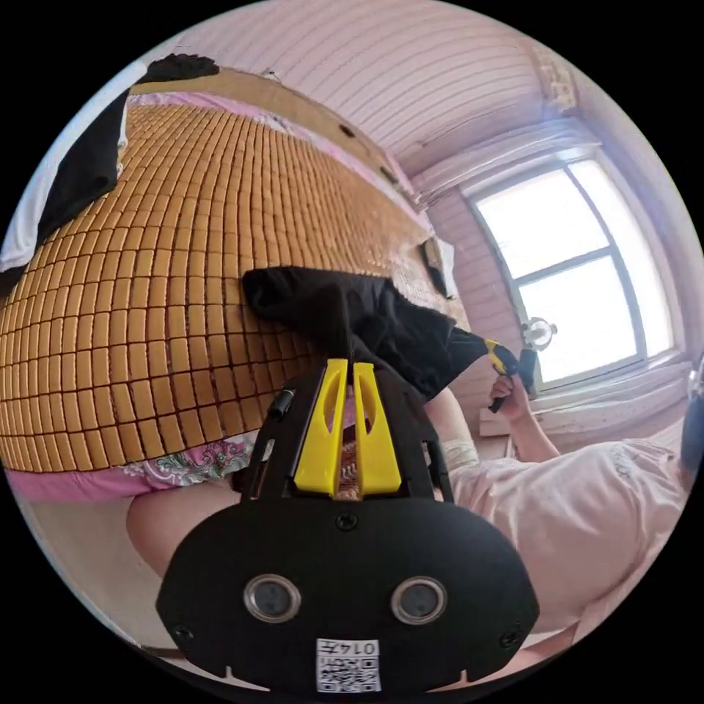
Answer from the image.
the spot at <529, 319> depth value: 143 centimeters.
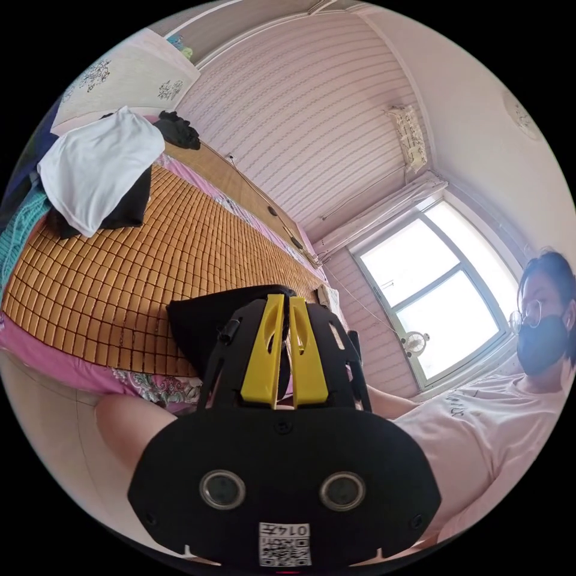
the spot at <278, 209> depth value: 178 centimeters.
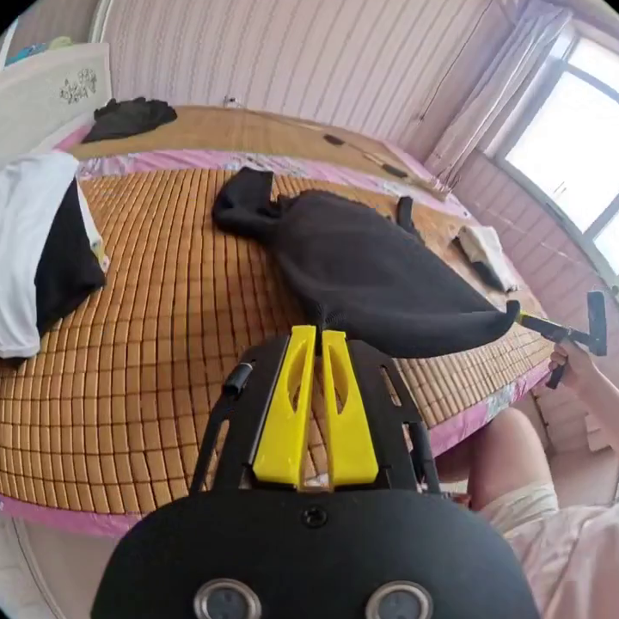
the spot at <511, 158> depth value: 135 centimeters.
